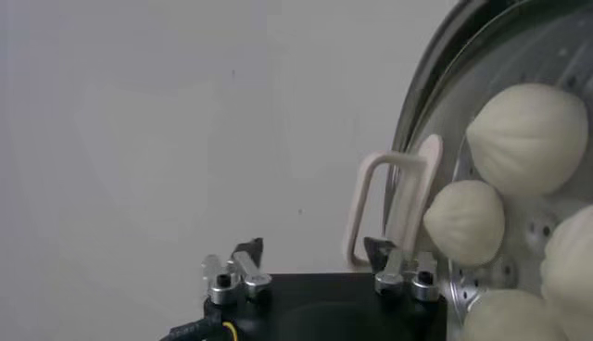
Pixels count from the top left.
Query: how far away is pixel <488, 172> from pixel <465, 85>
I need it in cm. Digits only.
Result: 9.5
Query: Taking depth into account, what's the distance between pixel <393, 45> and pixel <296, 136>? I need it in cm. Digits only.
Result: 22.6
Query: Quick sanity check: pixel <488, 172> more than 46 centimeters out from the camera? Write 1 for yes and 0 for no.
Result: 0
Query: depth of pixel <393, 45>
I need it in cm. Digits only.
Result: 51.8
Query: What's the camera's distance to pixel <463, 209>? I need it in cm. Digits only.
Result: 25.8
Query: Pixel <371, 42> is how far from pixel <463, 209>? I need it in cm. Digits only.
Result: 36.5
